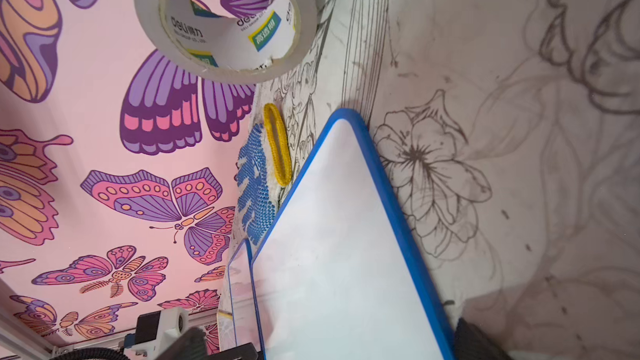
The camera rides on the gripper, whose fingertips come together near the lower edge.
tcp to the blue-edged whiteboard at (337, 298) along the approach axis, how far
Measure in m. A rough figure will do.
0.06
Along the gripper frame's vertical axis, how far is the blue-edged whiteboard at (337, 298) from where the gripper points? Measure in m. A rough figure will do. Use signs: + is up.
-0.05
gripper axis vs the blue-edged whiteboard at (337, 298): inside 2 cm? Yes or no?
No
